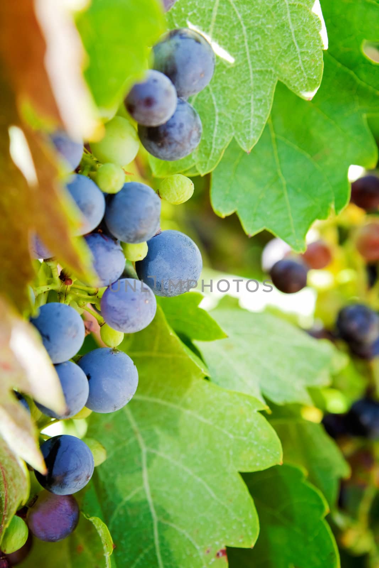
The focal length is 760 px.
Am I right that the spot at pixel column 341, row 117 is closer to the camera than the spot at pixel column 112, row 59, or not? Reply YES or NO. NO.
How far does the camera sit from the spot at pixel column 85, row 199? 16.0 centimeters.
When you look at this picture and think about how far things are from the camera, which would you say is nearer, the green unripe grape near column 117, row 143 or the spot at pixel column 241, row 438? The green unripe grape near column 117, row 143.
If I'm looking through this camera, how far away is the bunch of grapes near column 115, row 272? 17.1 centimeters.
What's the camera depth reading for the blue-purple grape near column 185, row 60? 17.4 centimeters.
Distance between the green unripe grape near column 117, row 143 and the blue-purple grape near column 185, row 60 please 2.5 centimeters.
